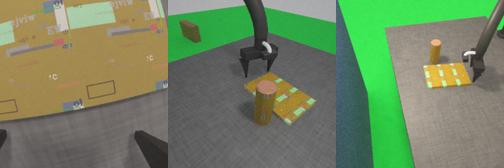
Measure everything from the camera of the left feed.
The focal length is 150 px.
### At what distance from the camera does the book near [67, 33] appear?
~10.2 centimeters

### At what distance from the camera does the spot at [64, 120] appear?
~12.4 centimeters

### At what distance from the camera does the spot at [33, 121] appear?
~12.2 centimeters

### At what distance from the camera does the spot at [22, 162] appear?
~12.8 centimeters

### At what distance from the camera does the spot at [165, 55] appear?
~11.2 centimeters

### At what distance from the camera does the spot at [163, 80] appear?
~11.5 centimeters

